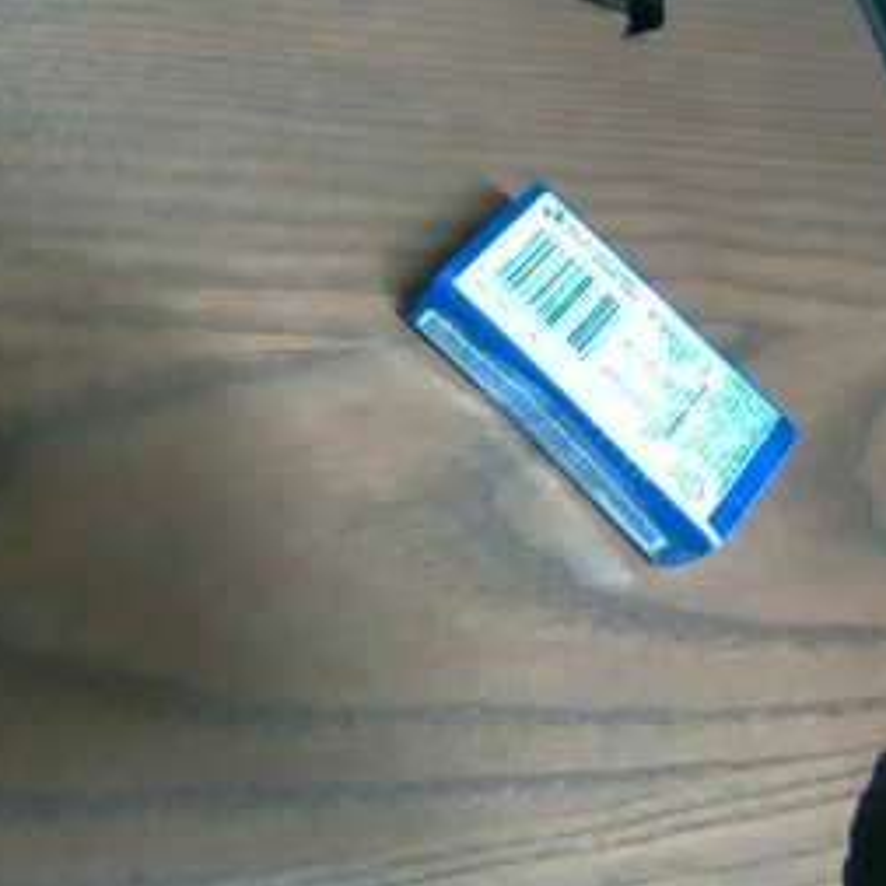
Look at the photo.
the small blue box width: 4.0 centimetres
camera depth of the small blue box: 22.5 centimetres
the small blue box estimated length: 7.4 centimetres
